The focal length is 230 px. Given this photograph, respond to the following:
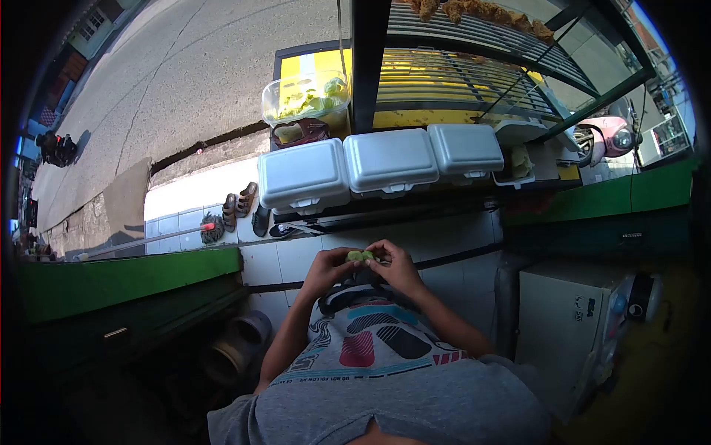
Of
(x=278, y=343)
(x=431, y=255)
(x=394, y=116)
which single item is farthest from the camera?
(x=431, y=255)

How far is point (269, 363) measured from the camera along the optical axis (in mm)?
357

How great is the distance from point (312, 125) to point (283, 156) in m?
0.116

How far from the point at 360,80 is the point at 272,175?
246mm

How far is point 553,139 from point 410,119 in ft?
1.934

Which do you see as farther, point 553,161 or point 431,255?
point 431,255

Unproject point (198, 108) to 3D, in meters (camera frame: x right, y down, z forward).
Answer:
(-1.442, -0.989, 1.475)

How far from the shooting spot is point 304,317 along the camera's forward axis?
404mm

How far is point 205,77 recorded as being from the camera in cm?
148.2

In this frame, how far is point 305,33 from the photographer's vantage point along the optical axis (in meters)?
1.534

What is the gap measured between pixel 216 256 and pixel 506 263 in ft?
6.059

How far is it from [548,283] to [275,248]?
5.438 ft

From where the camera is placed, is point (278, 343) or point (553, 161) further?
point (553, 161)

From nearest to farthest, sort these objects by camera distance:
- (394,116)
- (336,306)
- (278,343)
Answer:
(278,343) < (336,306) < (394,116)

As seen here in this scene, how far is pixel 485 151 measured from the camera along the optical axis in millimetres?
443

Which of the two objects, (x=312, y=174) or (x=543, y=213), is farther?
(x=543, y=213)

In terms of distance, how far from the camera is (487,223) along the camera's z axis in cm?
139.5

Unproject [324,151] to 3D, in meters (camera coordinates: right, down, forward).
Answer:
(-0.069, -0.133, 0.434)

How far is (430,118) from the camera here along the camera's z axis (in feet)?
1.817

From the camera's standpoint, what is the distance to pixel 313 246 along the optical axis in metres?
1.343

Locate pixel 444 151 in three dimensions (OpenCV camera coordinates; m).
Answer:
(0.177, -0.143, 0.444)

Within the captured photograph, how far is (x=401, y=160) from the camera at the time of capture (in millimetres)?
429

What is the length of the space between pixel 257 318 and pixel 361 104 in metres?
1.301
